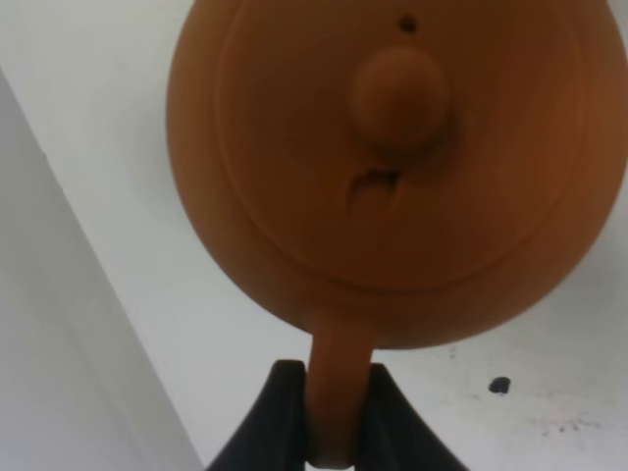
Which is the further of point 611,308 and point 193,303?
point 193,303

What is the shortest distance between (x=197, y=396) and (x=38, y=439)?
0.10 metres

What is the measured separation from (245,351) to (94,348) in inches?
4.87

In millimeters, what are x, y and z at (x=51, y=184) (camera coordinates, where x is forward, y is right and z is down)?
(376, -163, -30)

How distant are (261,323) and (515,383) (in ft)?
0.44

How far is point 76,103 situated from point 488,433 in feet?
0.86

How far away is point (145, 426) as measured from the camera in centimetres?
41.5

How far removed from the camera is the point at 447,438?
25.5cm

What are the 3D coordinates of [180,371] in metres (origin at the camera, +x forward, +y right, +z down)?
(0.385, -0.085, 0.089)

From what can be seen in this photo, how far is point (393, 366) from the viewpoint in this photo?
256 millimetres

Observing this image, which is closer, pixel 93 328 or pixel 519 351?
pixel 519 351

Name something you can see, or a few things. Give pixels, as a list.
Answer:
- teapot (392, 147)

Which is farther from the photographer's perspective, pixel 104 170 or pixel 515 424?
pixel 104 170

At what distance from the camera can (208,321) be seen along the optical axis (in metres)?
0.34

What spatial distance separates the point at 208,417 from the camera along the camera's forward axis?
38.9 centimetres

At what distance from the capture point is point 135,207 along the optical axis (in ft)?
1.10

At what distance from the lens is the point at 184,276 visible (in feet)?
1.10

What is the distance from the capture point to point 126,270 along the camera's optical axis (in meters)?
0.37
